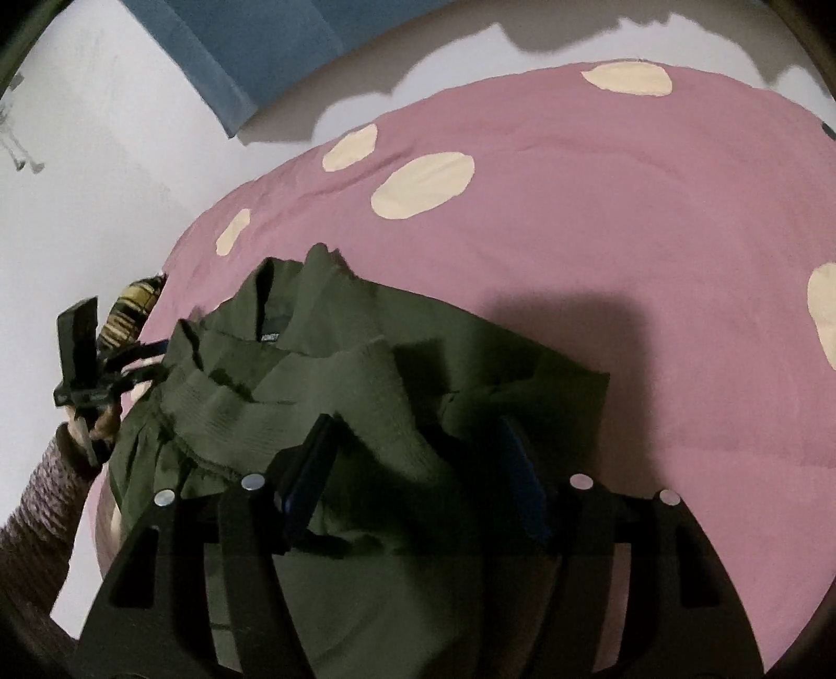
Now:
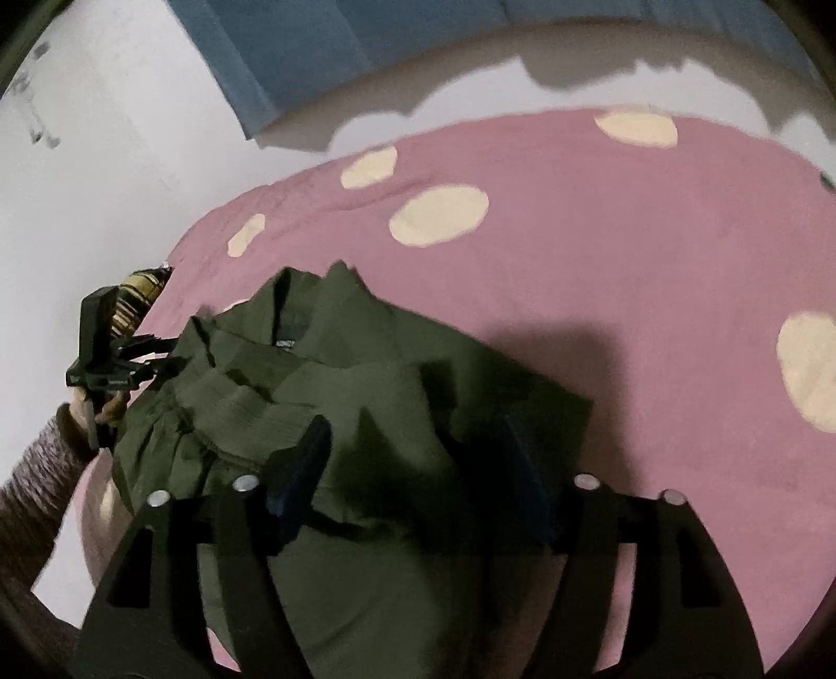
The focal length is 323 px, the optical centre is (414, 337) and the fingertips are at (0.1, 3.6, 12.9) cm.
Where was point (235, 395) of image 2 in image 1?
[214, 396]
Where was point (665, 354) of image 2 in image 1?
[688, 315]
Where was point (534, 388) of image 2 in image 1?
[539, 364]
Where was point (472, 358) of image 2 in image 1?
[464, 334]
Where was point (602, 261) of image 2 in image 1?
[604, 216]
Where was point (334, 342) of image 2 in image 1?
[316, 331]
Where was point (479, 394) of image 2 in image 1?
[476, 375]
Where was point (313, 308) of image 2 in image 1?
[295, 297]
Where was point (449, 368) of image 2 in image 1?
[439, 348]
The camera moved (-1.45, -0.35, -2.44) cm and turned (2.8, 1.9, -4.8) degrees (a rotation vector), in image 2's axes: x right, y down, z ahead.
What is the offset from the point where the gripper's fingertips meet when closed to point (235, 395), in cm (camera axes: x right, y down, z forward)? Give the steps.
In image 1: (214, 396)
Lens distortion: too large to triangulate
Depth by eye ≈ 21.4 cm
Right of the camera ≈ -13.6 cm
Down from the camera ≈ 4.3 cm
Offset = (right, down, depth) − fingertips = (-13.6, 4.3, 21.4) − (0.1, 3.6, 12.9) = (-13.7, 0.7, 8.5) cm
If I closed now, would that point be between the fingertips? no
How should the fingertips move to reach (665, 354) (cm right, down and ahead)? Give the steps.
In image 1: (688, 315)
Lens distortion: too large to triangulate
Depth by eye ≈ 14.3 cm
Right of the camera ≈ 14.3 cm
Down from the camera ≈ 1.0 cm
Offset = (right, down, depth) − fingertips = (14.3, 1.0, 14.3) − (0.1, 3.6, 12.9) = (14.2, -2.6, 1.4) cm
If I closed now, would that point be between the fingertips? no
